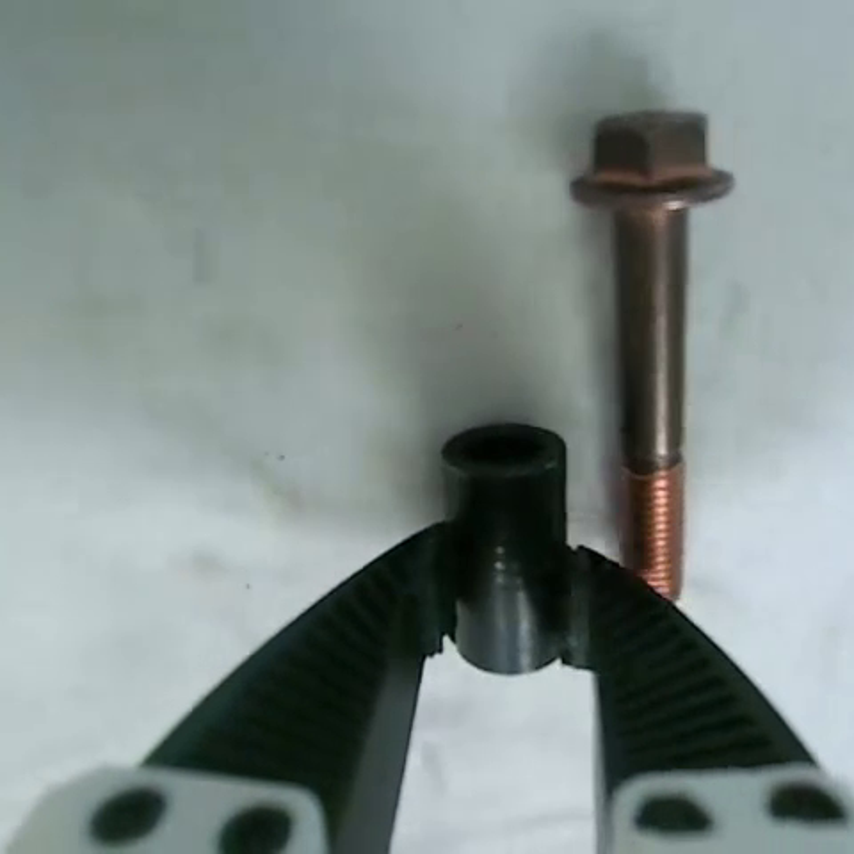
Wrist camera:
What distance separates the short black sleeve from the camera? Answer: About 12.4 centimetres
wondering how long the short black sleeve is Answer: About 4.3 centimetres
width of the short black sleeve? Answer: About 1.8 centimetres
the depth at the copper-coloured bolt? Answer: About 13.3 centimetres
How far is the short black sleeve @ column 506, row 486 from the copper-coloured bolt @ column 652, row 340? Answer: About 3.5 centimetres
